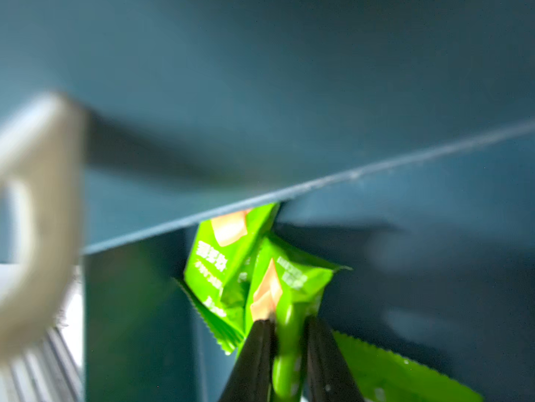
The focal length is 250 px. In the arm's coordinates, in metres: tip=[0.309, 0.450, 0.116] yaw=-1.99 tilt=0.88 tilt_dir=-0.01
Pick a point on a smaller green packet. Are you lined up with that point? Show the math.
Smaller green packet: pixel (304, 272)
Where the gripper would land, going straight down: (283, 337)
Error right in the picture ≈ 0.013 m
Error up in the picture ≈ 0.021 m
Picture right, in the arm's axes = (cos(yaw), sin(yaw)) = (cos(-1.99), sin(-1.99)) = (-0.407, -0.913)
Picture up, in the arm's axes = (-sin(yaw), cos(yaw)) = (0.913, -0.407)
Move = error right * picture right + error up * picture up = 0.013 * (-0.407, -0.913) + 0.021 * (0.913, -0.407) = (0.014, -0.020) m
Target = tip + move = (0.309, 0.450) + (0.014, -0.020) = (0.323, 0.430) m
Length of the move = sqrt(0.014^2 + (-0.020)^2) = 0.024 m
Lined up (within 0.02 m)? 0.024 >= 0.02, so no
